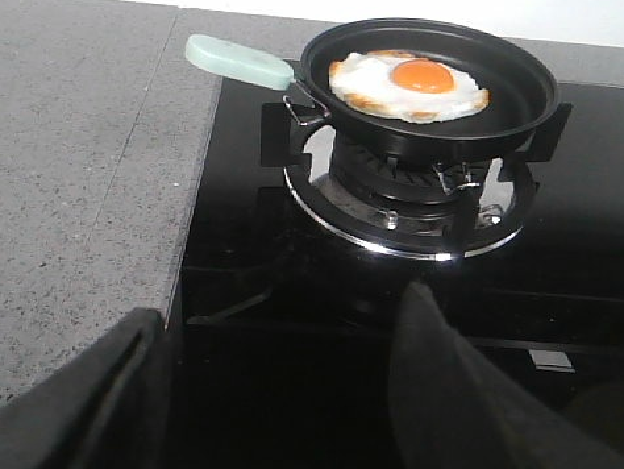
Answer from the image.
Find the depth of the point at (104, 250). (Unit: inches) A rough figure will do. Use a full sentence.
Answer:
The estimated depth of the point at (104, 250) from the camera is 15 in.
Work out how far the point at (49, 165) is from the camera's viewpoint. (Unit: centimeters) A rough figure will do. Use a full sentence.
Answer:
Relative to the camera, the point at (49, 165) sits at a depth of 45 cm.
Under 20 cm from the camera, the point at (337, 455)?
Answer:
No
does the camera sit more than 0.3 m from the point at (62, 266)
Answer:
Yes
